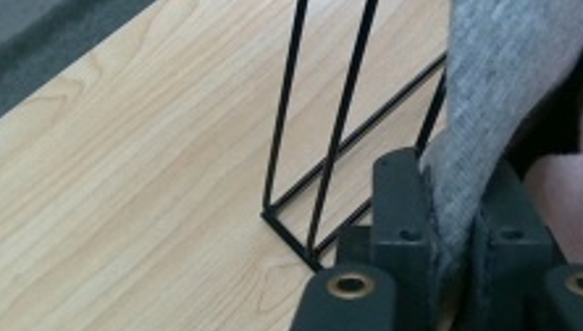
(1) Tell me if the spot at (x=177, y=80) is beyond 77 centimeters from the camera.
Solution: No
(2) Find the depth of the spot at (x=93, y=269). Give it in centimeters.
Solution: Around 27.8 centimeters.
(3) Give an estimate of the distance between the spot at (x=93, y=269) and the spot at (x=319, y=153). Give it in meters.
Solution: Best guess: 0.116 meters.
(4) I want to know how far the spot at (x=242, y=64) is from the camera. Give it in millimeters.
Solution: I'd say 315 millimeters.
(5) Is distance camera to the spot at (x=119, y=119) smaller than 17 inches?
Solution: Yes
